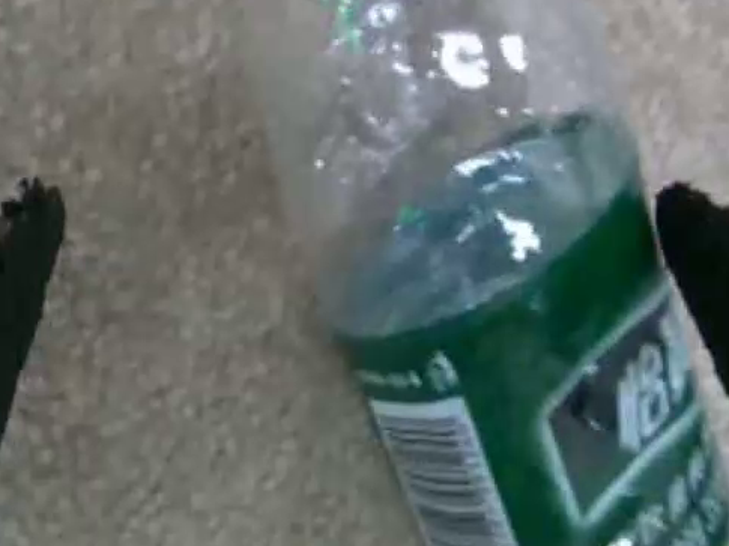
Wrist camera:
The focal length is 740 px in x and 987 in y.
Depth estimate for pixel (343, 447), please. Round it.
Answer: About 6 inches.
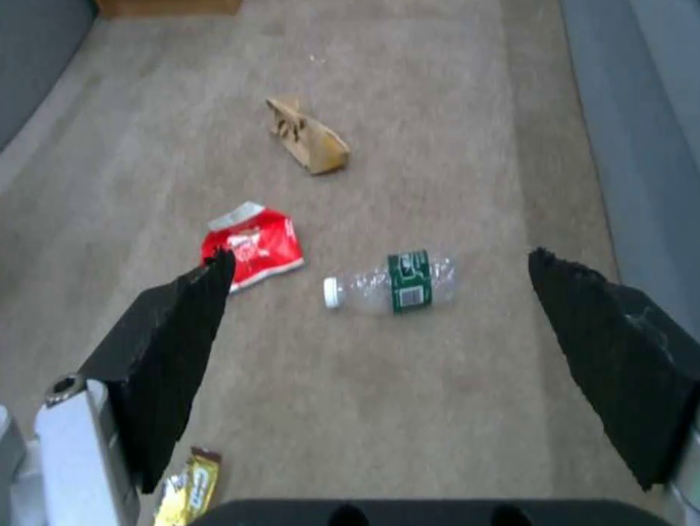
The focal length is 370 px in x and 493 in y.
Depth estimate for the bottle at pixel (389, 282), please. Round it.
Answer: About 19 inches.
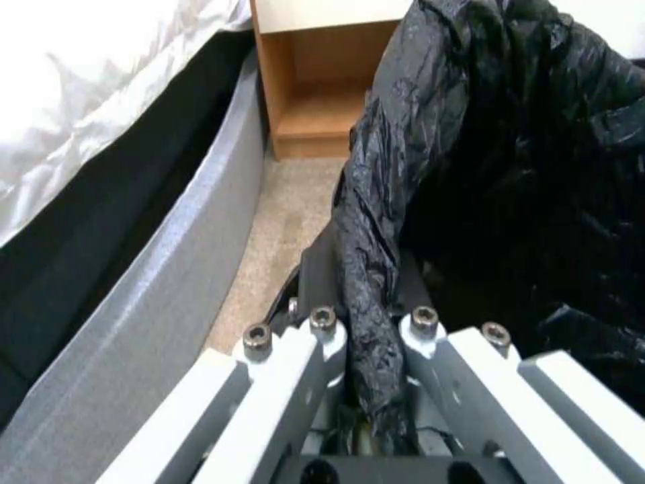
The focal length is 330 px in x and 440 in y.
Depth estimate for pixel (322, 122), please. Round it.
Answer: About 38 inches.
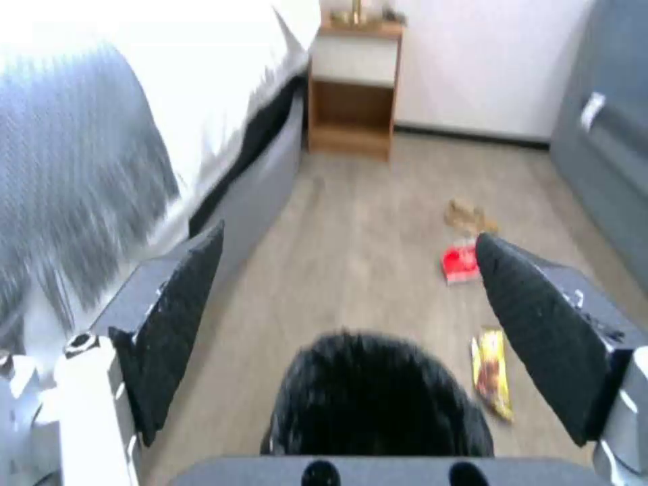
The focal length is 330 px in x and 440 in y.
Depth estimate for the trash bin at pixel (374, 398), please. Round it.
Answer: About 20 inches.
